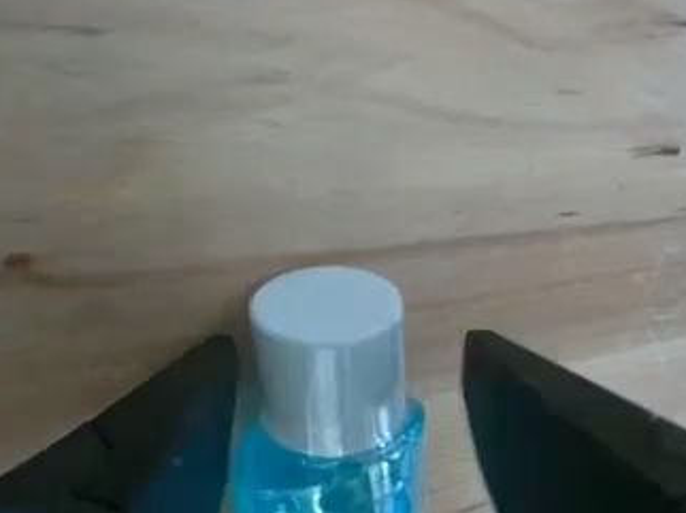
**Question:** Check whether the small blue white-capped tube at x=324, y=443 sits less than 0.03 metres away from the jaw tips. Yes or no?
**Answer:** Yes.

